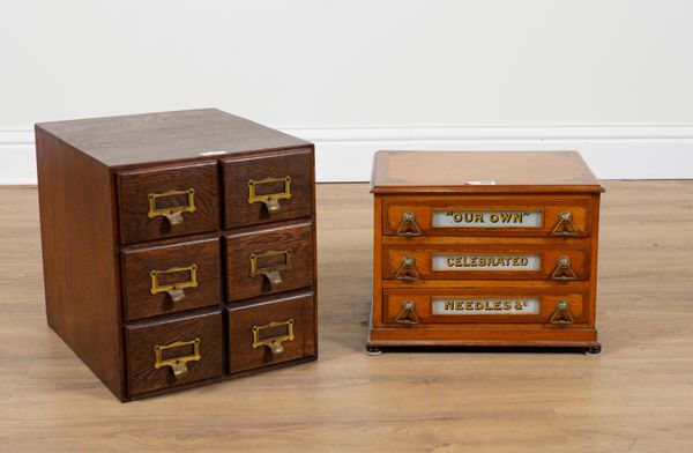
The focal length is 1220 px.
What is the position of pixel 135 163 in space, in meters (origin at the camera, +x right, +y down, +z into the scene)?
(-0.44, -0.13, 2.56)

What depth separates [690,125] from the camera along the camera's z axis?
16.1 ft

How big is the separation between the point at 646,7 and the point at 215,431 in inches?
118

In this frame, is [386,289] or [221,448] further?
[386,289]

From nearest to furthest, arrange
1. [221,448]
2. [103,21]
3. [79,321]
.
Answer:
1. [221,448]
2. [79,321]
3. [103,21]

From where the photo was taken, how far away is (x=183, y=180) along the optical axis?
2.62 m

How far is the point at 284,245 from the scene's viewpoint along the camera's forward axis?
111 inches

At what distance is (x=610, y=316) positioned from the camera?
325cm

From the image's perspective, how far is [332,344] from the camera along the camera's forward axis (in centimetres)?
306

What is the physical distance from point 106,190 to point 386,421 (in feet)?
2.51

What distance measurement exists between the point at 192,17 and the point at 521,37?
1.30 metres

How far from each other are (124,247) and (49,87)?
2431 millimetres

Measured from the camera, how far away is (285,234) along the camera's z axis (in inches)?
110

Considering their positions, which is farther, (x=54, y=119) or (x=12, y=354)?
(x=54, y=119)

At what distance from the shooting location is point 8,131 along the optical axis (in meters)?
4.88

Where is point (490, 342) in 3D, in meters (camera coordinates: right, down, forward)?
(0.35, 0.28, 2.96)

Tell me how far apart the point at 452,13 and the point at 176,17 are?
1084mm

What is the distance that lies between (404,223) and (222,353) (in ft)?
1.73

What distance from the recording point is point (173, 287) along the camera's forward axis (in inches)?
105

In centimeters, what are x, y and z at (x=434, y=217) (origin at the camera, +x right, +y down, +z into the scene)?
(21, -2, 290)

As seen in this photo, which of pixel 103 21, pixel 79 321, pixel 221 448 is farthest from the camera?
pixel 103 21

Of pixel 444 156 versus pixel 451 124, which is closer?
pixel 444 156

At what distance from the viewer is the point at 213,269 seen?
2719 millimetres
